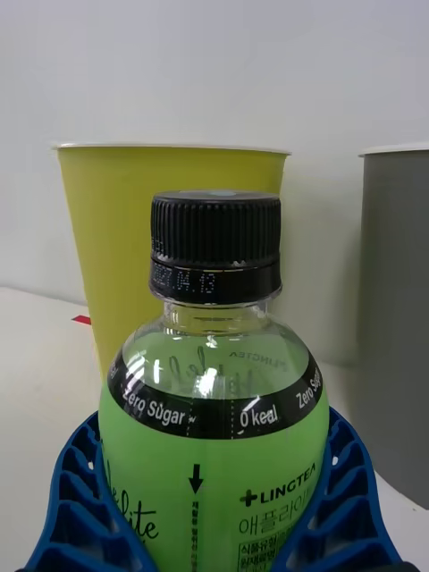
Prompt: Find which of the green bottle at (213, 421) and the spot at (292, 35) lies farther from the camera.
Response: The spot at (292, 35).

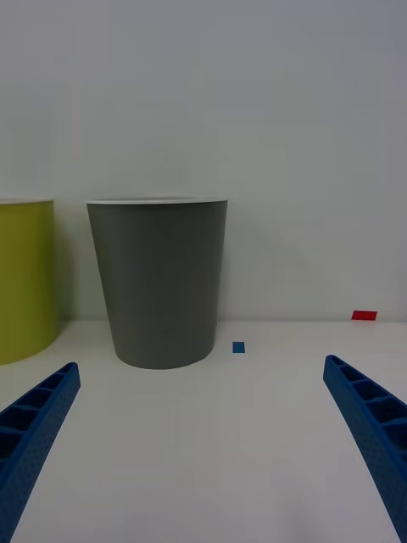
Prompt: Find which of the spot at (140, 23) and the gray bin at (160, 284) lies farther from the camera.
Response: The spot at (140, 23).

